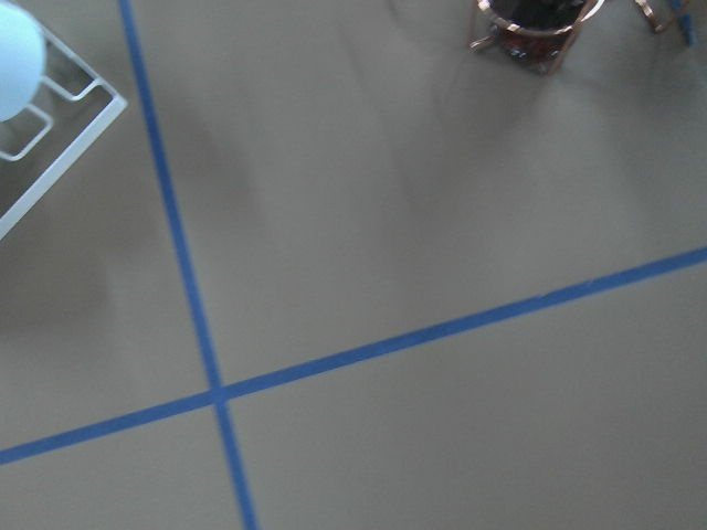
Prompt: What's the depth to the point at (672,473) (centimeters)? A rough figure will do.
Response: 32 centimeters

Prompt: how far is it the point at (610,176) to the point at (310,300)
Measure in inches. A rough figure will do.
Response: 9 inches

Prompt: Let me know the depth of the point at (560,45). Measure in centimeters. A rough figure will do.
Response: 35 centimeters

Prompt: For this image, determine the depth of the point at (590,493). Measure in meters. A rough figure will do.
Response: 0.32 meters

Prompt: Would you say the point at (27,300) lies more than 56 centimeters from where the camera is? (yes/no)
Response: no

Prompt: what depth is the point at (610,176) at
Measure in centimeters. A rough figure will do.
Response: 36 centimeters

